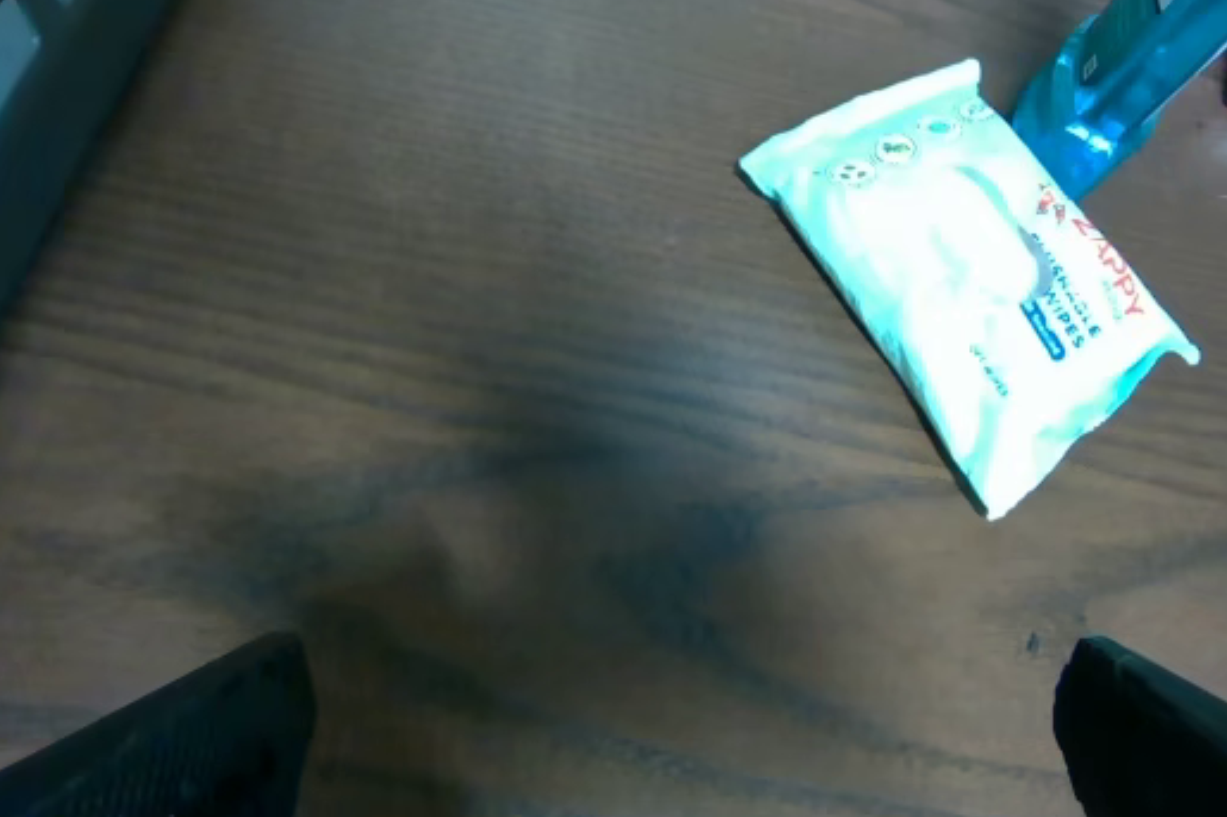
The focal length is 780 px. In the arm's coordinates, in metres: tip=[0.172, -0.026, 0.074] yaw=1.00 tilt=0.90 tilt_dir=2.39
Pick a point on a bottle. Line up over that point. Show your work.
Bottle: pixel (1175, 20)
Going straight down, the gripper lands at: (585, 715)
Error right in the picture ~ 0.146 m
Error up in the picture ~ 0.180 m
Picture right, in the arm's axes = (cos(yaw), sin(yaw)) = (cos(1.00), sin(1.00)) = (0.540, 0.841)
Picture up, in the arm's axes = (-sin(yaw), cos(yaw)) = (-0.841, 0.540)
Move = error right * picture right + error up * picture up = 0.146 * (0.540, 0.841) + 0.180 * (-0.841, 0.540) = (-0.073, 0.220) m
Target = tip + move = (0.172, -0.026) + (-0.073, 0.220) = (0.099, 0.194) m
Length of the move = sqrt((-0.073)**2 + 0.220**2) = 0.232 m
Lined up before moving (within 0.02 m)? 0.232 >= 0.02, so no
